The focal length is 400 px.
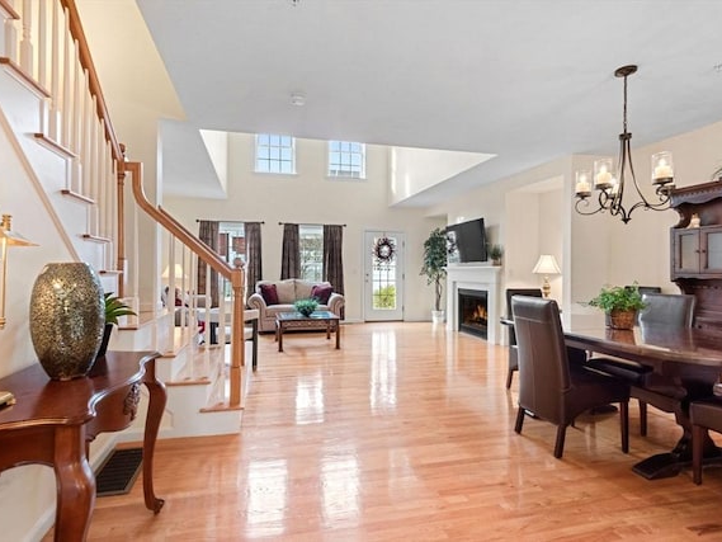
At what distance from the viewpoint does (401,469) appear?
234 centimetres

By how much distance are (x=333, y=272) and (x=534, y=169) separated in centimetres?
440

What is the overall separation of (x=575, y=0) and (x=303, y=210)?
6.70 m

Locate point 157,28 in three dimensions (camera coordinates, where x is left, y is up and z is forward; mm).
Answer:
(1199, 1428, 2313)

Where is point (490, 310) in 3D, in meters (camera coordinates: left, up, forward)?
(-2.03, -0.62, 6.36)

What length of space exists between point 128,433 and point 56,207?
1635mm

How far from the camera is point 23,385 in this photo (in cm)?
128

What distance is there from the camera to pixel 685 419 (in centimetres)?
238

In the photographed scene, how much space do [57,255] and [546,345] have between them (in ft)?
8.95

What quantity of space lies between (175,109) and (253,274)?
4761 mm

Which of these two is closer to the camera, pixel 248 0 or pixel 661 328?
pixel 248 0

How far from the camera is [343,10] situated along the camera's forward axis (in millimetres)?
2168

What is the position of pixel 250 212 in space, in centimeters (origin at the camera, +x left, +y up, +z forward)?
(227, 119, 809)

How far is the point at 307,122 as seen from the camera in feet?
12.5

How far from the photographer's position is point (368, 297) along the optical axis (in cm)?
882

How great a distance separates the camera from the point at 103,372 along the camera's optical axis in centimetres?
146

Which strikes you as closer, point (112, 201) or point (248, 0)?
point (248, 0)

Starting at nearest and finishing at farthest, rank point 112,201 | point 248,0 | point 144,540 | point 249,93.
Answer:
1. point 144,540
2. point 248,0
3. point 112,201
4. point 249,93

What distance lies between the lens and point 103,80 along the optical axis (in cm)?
350

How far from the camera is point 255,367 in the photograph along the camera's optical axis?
14.9 ft

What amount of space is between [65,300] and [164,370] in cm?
151

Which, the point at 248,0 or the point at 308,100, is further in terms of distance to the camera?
the point at 308,100

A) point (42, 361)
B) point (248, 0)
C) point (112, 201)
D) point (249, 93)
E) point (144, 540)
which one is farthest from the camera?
point (249, 93)
